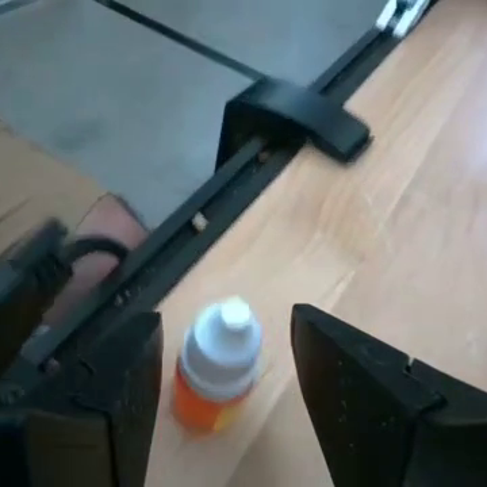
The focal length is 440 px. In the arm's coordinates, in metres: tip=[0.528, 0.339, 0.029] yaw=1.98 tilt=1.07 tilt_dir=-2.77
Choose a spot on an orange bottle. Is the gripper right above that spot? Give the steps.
Orange bottle: at (215, 365)
Going straight down, the gripper lands at: (216, 362)
Offset right in the image ~ -0.006 m
Offset up in the image ~ -0.019 m
Image right, in the arm's axes = (cos(yaw), sin(yaw)) = (cos(1.98), sin(1.98)) = (-0.398, 0.917)
Image up, in the arm's axes = (-sin(yaw), cos(yaw)) = (-0.917, -0.398)
Move = offset right * image right + offset up * image up = -0.006 * (-0.398, 0.917) + (-0.019) * (-0.917, -0.398) = (0.020, 0.002) m
Target = tip + move = (0.528, 0.339) + (0.020, 0.002) = (0.548, 0.341) m
Distance to move = sqrt(0.020**2 + 0.002**2) = 0.02010 m
Lined up (within 0.02 m)? 0.02010 >= 0.02, so no
